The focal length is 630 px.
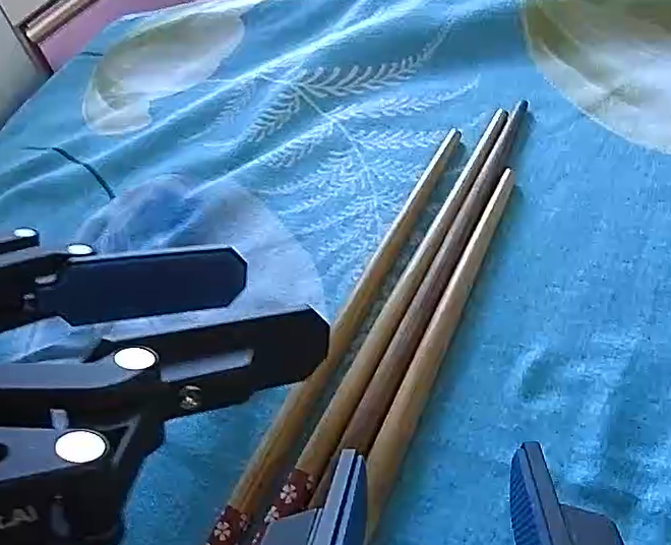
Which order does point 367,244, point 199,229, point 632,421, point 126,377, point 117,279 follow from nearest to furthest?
point 126,377
point 632,421
point 117,279
point 367,244
point 199,229

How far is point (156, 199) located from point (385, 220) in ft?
0.390

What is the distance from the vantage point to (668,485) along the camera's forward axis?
0.377ft

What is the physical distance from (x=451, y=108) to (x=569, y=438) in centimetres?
15.0

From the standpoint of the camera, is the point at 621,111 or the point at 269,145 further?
the point at 269,145

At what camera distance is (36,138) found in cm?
40.6

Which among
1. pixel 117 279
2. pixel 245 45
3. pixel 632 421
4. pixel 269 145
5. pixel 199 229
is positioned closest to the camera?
pixel 632 421

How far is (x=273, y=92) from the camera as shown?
0.290 meters

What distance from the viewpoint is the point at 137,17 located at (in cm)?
48.2

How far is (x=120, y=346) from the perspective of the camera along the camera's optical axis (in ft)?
0.398

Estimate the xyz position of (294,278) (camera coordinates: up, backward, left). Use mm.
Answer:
(-2, -205, 14)

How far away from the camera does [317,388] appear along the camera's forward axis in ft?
0.548

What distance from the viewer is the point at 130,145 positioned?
1.046 feet

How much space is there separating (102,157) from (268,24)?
4.89 inches

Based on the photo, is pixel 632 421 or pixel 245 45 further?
pixel 245 45

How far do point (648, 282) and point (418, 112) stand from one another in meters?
0.126

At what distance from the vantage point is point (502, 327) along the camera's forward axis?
162 millimetres

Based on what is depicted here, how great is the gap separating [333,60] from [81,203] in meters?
0.146

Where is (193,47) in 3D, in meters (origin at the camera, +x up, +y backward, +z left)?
(0.148, -0.388, 0.097)

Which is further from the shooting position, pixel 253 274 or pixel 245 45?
pixel 245 45

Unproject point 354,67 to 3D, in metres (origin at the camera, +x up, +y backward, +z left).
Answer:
(0.096, -0.283, -0.007)

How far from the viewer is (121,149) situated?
32.1cm

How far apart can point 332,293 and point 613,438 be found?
9.7 cm
